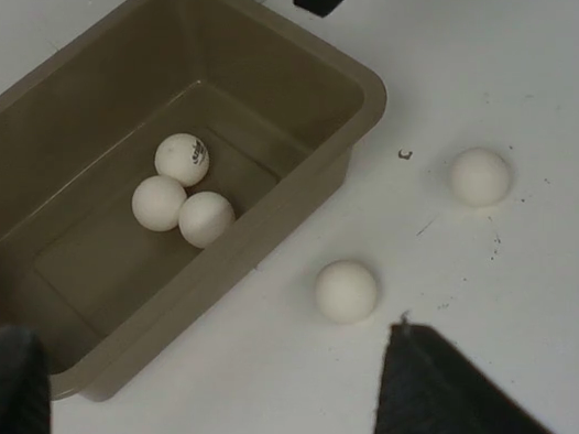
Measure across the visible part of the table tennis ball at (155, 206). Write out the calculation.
Physical span ~ 3.8 cm
Opposite edges: (148, 228), (166, 177)
Span in the image = sqrt((166 - 148)**2 + (228 - 177)**2) = 54 px
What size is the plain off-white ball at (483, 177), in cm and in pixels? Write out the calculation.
Physical span ~ 3.9 cm
Opposite edges: (450, 177), (511, 177)
Span in the image = 511 - 450 = 61 px
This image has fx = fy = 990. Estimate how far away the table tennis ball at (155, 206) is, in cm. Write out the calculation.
Distance = focal length * physical span / span in the image = 990 * 3.8 / 54 = 69.7 cm
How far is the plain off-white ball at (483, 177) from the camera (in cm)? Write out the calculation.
Distance = focal length * physical span / span in the image = 990 * 3.9 / 61 = 63.3 cm
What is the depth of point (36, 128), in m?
0.72
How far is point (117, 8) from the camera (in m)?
0.75
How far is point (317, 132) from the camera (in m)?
0.72
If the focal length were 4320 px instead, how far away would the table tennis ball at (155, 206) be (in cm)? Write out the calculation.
Distance = focal length * physical span / span in the image = 4320 * 3.8 / 54 = 304.0 cm
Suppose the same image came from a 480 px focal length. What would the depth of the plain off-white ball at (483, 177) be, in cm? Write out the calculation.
Distance = focal length * physical span / span in the image = 480 * 3.9 / 61 = 30.7 cm
